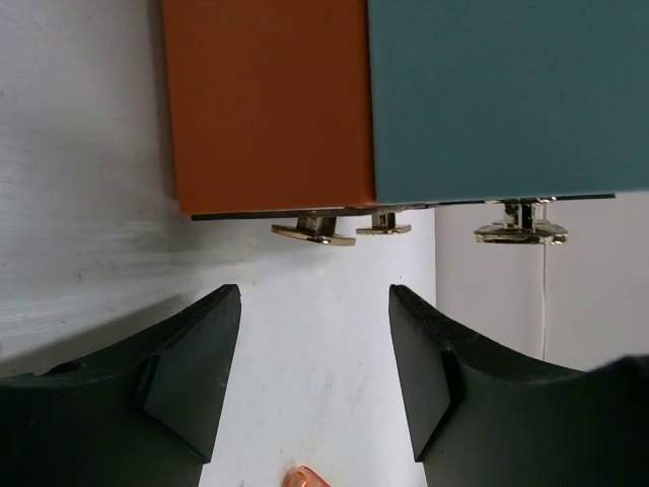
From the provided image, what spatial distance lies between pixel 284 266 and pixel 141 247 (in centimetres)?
8.9

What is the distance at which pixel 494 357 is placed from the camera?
77 mm

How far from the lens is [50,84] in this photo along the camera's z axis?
10.6 centimetres

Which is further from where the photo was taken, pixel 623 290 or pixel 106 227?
pixel 623 290

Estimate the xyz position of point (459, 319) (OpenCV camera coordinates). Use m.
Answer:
(0.191, 0.100, 0.570)

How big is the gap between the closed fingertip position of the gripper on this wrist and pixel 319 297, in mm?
98

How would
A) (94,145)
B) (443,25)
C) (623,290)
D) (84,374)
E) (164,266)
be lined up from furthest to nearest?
(623,290)
(164,266)
(94,145)
(443,25)
(84,374)

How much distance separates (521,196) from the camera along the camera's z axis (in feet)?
0.30

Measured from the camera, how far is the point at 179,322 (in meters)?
0.10

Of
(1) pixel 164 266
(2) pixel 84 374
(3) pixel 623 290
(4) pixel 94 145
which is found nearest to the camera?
(2) pixel 84 374

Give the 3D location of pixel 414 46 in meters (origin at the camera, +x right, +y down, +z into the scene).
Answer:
(0.021, -0.050, 0.096)

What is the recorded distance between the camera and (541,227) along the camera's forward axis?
0.12 meters

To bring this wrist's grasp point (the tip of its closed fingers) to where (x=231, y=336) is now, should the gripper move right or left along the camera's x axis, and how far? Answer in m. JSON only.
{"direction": "left", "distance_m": 0.027}

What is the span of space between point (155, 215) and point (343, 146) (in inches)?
2.83

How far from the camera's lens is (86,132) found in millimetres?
115

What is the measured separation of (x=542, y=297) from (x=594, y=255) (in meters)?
0.08

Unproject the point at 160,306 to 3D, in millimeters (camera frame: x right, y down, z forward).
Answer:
(-58, 20, 138)

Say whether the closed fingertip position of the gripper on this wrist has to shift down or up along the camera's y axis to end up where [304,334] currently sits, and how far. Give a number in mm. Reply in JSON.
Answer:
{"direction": "down", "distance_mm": 33}

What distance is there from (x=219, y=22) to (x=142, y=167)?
0.171 ft

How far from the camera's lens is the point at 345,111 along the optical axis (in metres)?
0.11

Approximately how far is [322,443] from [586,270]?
0.43m

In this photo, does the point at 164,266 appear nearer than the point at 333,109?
No

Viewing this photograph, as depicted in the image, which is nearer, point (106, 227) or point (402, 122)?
point (402, 122)

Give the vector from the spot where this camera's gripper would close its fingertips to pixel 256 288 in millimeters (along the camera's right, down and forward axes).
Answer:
(-28, 2, 38)

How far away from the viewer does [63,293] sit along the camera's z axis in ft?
0.36

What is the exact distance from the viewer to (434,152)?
0.10 metres
